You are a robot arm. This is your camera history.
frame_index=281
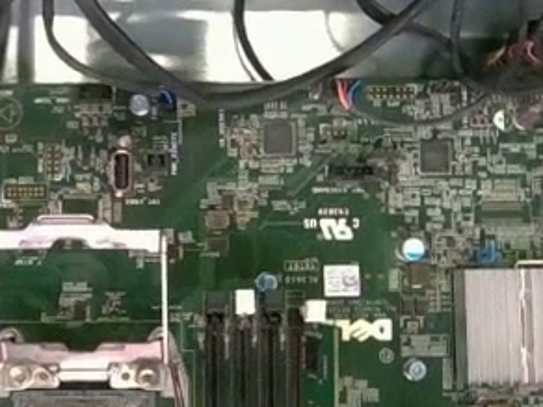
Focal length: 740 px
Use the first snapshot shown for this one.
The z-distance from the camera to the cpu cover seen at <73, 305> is 26.4 cm.
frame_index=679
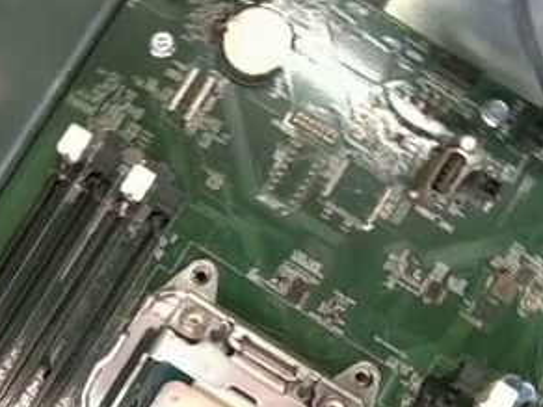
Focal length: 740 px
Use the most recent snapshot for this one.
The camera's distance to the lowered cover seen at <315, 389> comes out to 21.3 cm.
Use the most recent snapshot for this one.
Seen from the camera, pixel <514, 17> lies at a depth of 25.1 cm.
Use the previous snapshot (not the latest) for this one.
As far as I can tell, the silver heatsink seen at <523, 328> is 27.5 cm from the camera.
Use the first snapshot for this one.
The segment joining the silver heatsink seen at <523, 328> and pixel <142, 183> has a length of 14.5 cm.
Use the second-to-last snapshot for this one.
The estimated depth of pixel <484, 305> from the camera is 27.4 cm.
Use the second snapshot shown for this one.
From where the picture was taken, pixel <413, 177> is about 22.8 cm away.
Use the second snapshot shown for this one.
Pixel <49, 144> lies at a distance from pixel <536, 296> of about 15.0 cm.
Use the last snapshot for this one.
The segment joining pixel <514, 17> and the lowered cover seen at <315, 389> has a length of 13.4 cm.
